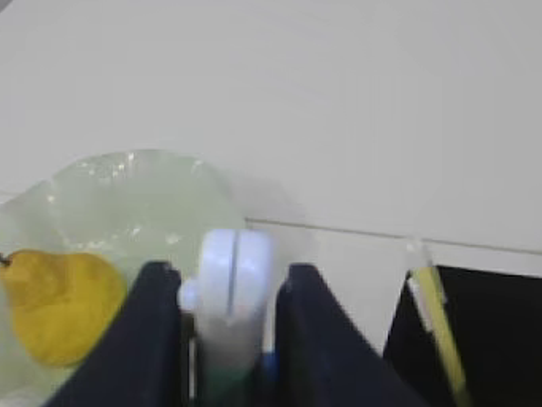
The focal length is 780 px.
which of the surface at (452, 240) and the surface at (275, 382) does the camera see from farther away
surface at (452, 240)
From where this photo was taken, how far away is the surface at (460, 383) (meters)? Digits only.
0.392
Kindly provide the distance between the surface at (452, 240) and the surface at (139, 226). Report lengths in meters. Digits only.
0.236
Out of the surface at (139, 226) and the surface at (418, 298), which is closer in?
surface at (418, 298)
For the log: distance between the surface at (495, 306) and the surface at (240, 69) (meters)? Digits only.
0.421
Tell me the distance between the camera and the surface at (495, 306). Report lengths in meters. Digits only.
0.385
